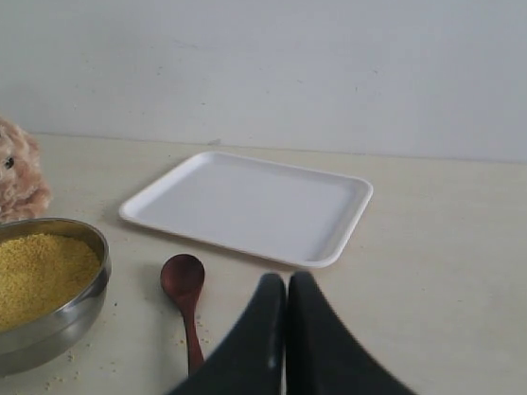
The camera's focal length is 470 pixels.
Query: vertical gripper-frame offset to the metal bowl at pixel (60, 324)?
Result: The vertical component of the metal bowl at pixel (60, 324)'s offset from the gripper axis, in the wrist image, is 5.2 in down.
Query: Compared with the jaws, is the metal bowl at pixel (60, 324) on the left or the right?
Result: With respect to the fingers, the metal bowl at pixel (60, 324) is located on the left.
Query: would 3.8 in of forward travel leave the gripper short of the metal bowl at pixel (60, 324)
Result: yes
